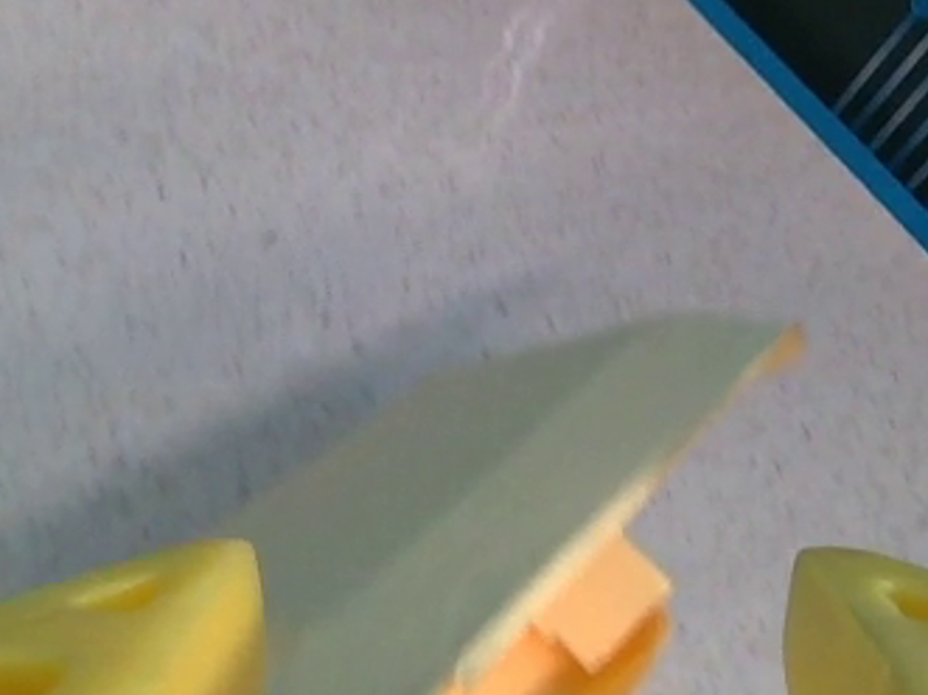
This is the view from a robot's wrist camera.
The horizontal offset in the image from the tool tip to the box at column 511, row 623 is 2 millimeters to the left.
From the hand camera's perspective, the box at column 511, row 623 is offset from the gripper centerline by 84 millimeters down.
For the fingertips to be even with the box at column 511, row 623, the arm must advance 72 millimeters.
